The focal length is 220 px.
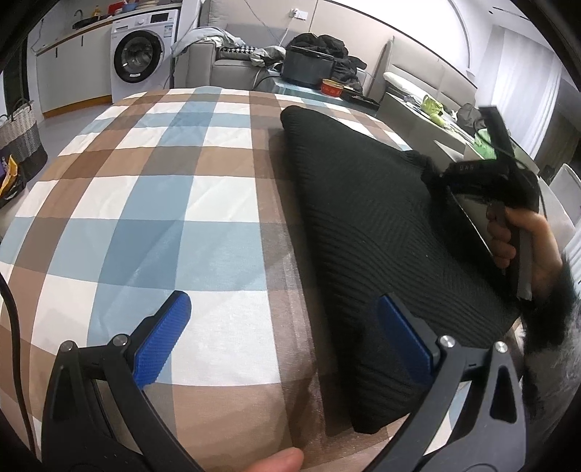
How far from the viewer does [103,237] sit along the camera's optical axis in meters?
0.16

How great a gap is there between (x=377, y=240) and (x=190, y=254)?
0.507 feet

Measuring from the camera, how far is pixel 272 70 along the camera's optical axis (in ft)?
4.69

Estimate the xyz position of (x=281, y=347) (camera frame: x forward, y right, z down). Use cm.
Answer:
(13.7, -0.1, 8.0)

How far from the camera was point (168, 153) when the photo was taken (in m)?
0.26

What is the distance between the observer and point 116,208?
181 mm

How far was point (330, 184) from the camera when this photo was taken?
212 millimetres

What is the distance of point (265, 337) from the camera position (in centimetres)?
14.0

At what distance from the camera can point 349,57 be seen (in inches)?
64.26

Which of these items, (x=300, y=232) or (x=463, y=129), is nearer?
(x=300, y=232)

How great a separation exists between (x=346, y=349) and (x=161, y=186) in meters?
0.23

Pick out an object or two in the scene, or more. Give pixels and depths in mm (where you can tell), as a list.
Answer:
- washing machine (139, 60)
- checked bench (152, 203): 196 mm
- black knit garment (363, 225): 183 mm
- dark fuzzy sleeve (555, 320)
- red tin (332, 86): 1097 mm
- grey sofa (232, 69): 1471 mm

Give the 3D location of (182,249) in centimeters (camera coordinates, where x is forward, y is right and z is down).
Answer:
(17.1, -8.3, 1.7)

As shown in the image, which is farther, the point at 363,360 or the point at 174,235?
the point at 174,235

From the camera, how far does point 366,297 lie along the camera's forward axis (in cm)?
13.9

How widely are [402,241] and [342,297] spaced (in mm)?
92

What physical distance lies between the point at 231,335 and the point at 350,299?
8.3 centimetres

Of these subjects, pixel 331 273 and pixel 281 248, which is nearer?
pixel 331 273
